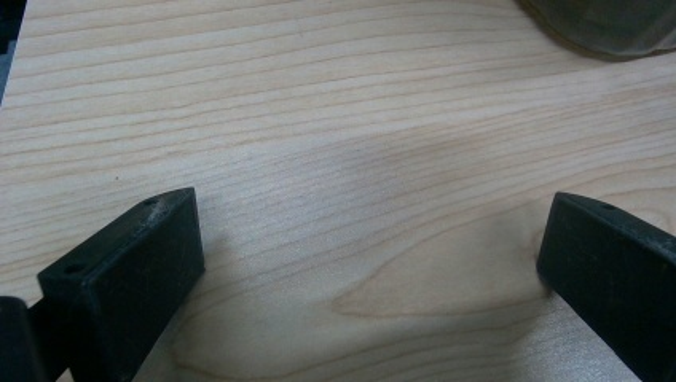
**Question:** The surface at (x=281, y=58) and the surface at (x=273, y=304): which of them is farther from the lens?
**Answer:** the surface at (x=281, y=58)

**Question:** is the surface at (x=179, y=320) further away than 4.7 centimetres from cam
(Y/N)
**Answer:** Y

**Question:** Based on this photo, what's the distance between the surface at (x=281, y=58) and the surface at (x=295, y=161)?
**Answer:** 4.5 centimetres

**Question:** Depth check: which is nearer the camera, the surface at (x=555, y=62) or the surface at (x=385, y=320)?
**Answer:** the surface at (x=385, y=320)

**Question:** What's the z-distance of the surface at (x=295, y=161) from the camera?
**Answer:** 11.1 centimetres

**Question:** distance camera the surface at (x=174, y=237)
**Answer:** 7.2 centimetres

